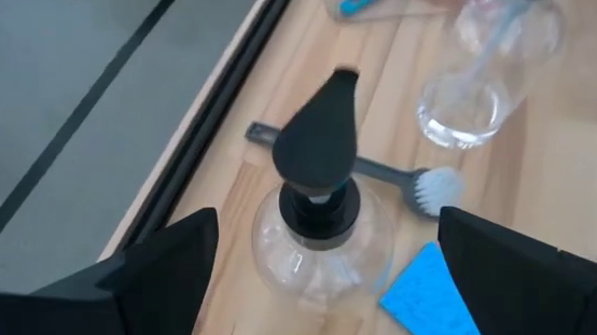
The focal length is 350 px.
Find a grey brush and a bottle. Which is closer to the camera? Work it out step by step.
Grey brush: pixel (430, 187), depth ≈ 26.7 cm
Bottle: pixel (504, 31), depth ≈ 21.3 cm
Depths: 21.3 < 26.7
Closer: bottle
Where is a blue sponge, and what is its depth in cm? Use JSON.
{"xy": [422, 302], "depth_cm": 25.0}
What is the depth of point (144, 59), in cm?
153.5
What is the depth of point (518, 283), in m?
0.073
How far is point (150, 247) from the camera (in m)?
0.076
